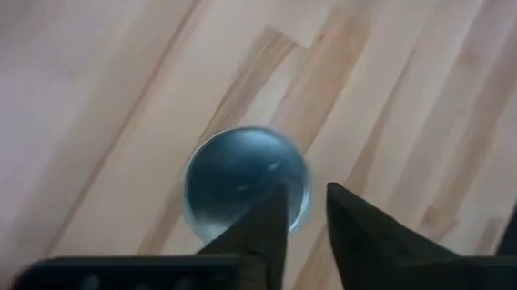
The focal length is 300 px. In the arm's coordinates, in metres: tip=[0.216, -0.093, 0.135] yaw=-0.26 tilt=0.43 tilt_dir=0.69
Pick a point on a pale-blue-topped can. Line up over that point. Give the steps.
Pale-blue-topped can: at (247, 177)
Where the gripper would land: (277, 179)
Error right in the image: about -0.017 m
Error up in the image: about 0.001 m
Image right, in the arm's axes = (cos(yaw), sin(yaw)) = (cos(-0.26), sin(-0.26)) = (0.966, -0.257)
Image up, in the arm's axes = (-sin(yaw), cos(yaw)) = (0.257, 0.966)
Move = error right * image right + error up * image up = -0.017 * (0.966, -0.257) + 0.001 * (0.257, 0.966) = (-0.016, 0.005) m
Target = tip + move = (0.216, -0.093) + (-0.016, 0.005) = (0.200, -0.088) m
Length of the move = sqrt((-0.016)^2 + 0.005^2) = 0.017 m
Lined up before moving (within 0.02 m)? 0.017 < 0.02, so yes
